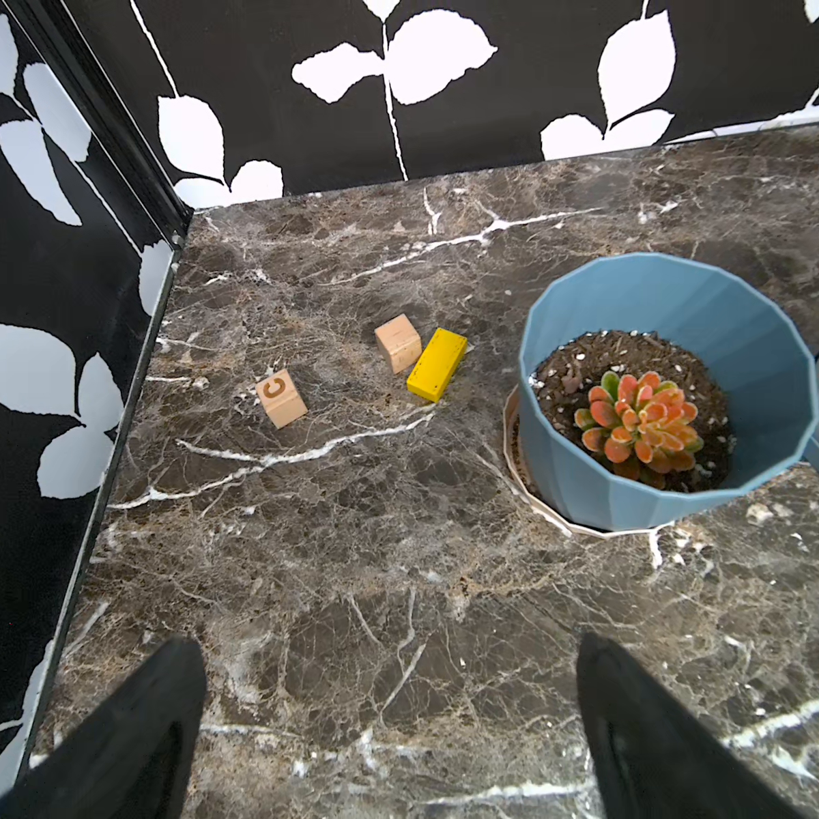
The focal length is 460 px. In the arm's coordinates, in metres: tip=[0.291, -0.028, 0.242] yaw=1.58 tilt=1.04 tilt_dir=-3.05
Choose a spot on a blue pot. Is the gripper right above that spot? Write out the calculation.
Blue pot: pixel (675, 297)
Where the gripper would land: (438, 691)
Offset right in the image: about 0.159 m
Offset up in the image: about 0.186 m
Image right, in the arm's axes = (cos(yaw), sin(yaw)) = (cos(1.58), sin(1.58)) = (-0.009, 1.000)
Image up, in the arm's axes = (-sin(yaw), cos(yaw)) = (-1.000, -0.009)
Move = offset right * image right + offset up * image up = 0.159 * (-0.009, 1.000) + 0.186 * (-1.000, -0.009) = (-0.187, 0.157) m
New position = tip + move = (0.291, -0.028) + (-0.187, 0.157) = (0.104, 0.129) m
Distance to move = sqrt((-0.187)^2 + 0.157^2) = 0.244 m
Lined up (within 0.02 m)? 0.244 >= 0.02, so no
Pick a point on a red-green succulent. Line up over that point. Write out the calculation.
Red-green succulent: pixel (634, 424)
Where the gripper would land: (438, 691)
Offset right in the image: about 0.118 m
Offset up in the image: about 0.112 m
Image right, in the arm's axes = (cos(yaw), sin(yaw)) = (cos(1.58), sin(1.58)) = (-0.009, 1.000)
Image up, in the arm's axes = (-sin(yaw), cos(yaw)) = (-1.000, -0.009)
Move = offset right * image right + offset up * image up = 0.118 * (-0.009, 1.000) + 0.112 * (-1.000, -0.009) = (-0.113, 0.117) m
New position = tip + move = (0.291, -0.028) + (-0.113, 0.117) = (0.178, 0.089) m
Distance to move = sqrt((-0.113)^2 + 0.117^2) = 0.163 m
Lined up to begin with (within 0.02 m)? 0.163 >= 0.02, so no
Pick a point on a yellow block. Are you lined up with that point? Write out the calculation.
Yellow block: pixel (433, 370)
Where the gripper would land: (438, 691)
Offset right in the image: about 0.010 m
Offset up in the image: about 0.214 m
Image right, in the arm's axes = (cos(yaw), sin(yaw)) = (cos(1.58), sin(1.58)) = (-0.009, 1.000)
Image up, in the arm's axes = (-sin(yaw), cos(yaw)) = (-1.000, -0.009)
Move = offset right * image right + offset up * image up = 0.010 * (-0.009, 1.000) + 0.214 * (-1.000, -0.009) = (-0.214, 0.008) m
New position = tip + move = (0.291, -0.028) + (-0.214, 0.008) = (0.077, -0.020) m
Distance to move = sqrt((-0.214)^2 + 0.008^2) = 0.214 m
Lined up (within 0.02 m)? 0.214 >= 0.02, so no
